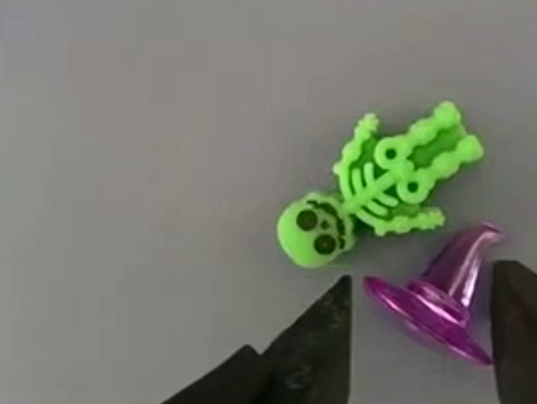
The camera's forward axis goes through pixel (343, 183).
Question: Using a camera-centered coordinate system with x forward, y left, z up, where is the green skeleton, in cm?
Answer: (9.9, -0.7, 0.2)

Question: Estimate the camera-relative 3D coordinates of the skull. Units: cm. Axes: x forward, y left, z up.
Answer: (10.0, 0.5, -0.6)

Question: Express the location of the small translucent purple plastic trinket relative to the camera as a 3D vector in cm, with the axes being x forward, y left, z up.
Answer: (10.4, -1.4, -1.9)

